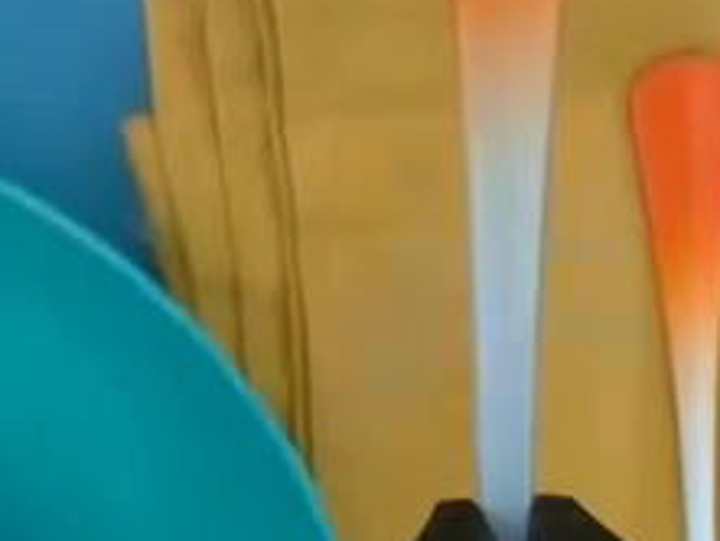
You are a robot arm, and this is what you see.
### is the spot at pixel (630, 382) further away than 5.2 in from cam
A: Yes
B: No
A

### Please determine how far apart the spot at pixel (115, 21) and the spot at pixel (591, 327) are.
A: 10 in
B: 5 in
B

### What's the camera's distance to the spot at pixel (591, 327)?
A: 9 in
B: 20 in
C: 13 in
A

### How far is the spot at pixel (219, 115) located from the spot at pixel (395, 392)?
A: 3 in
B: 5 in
A

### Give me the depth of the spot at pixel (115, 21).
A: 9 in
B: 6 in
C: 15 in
A

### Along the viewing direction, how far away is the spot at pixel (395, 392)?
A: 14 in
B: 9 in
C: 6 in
B

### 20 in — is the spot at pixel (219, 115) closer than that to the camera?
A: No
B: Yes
B

